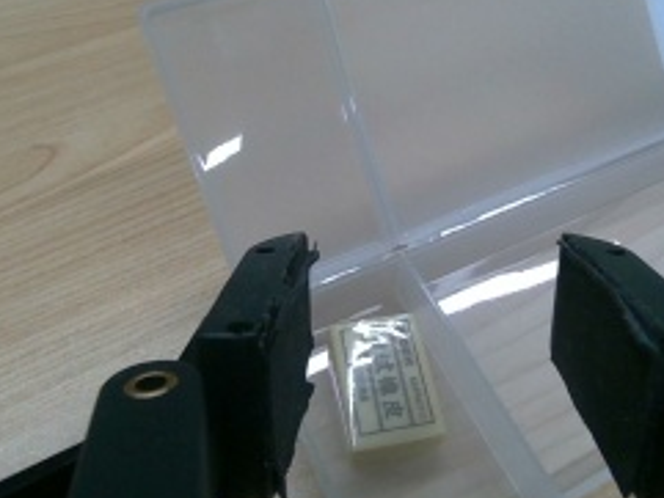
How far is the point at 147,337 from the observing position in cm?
16.6

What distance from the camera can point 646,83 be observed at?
0.180m

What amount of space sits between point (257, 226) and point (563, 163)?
0.093 meters

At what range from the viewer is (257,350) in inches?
2.88

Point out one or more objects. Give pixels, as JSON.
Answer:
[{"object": "open clear case", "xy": [643, 213]}]

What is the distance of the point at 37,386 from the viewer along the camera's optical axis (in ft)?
0.520

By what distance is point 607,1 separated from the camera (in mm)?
173

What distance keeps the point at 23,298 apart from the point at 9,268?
0.040 ft

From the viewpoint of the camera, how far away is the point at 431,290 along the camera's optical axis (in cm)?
17.0

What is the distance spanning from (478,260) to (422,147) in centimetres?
4.0

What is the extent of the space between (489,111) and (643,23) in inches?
2.50

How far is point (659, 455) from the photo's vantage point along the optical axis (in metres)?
0.071

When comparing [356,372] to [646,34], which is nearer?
[356,372]

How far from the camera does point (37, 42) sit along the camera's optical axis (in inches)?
9.36

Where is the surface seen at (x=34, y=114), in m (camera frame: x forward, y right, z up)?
(0.215, -0.103, 0.047)

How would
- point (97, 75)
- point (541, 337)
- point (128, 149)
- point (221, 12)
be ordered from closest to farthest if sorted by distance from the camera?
point (221, 12) → point (541, 337) → point (128, 149) → point (97, 75)

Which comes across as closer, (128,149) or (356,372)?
(356,372)

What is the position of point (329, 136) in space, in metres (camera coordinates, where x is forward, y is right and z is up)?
(0.148, 0.000, 0.028)
